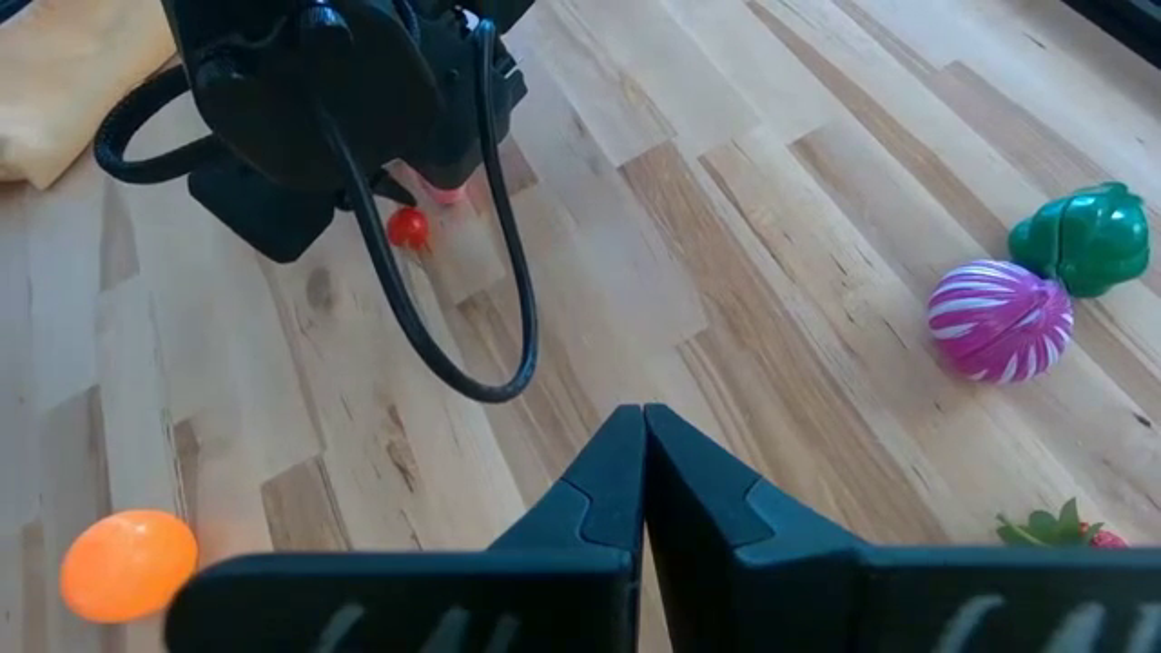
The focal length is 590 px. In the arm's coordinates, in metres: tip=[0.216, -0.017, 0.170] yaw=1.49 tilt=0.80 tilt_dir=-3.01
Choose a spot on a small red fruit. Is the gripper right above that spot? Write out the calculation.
Small red fruit: pixel (409, 220)
Spot straight below the gripper: (695, 529)
Offset right in the image ≈ -0.161 m
Offset up in the image ≈ 0.184 m
Image right, in the arm's axes = (cos(yaw), sin(yaw)) = (cos(1.49), sin(1.49)) = (0.081, 0.997)
Image up, in the arm's axes = (-sin(yaw), cos(yaw)) = (-0.997, 0.081)
Move = offset right · image right + offset up · image up = -0.161 · (0.081, 0.997) + 0.184 · (-0.997, 0.081) = (-0.196, -0.146) m
New position = tip + move = (0.216, -0.017) + (-0.196, -0.146) = (0.020, -0.163) m
Distance to move = √((-0.196)² + (-0.146)²) = 0.244 m
Lined up (within 0.02 m)? 0.244 ≥ 0.02, so no
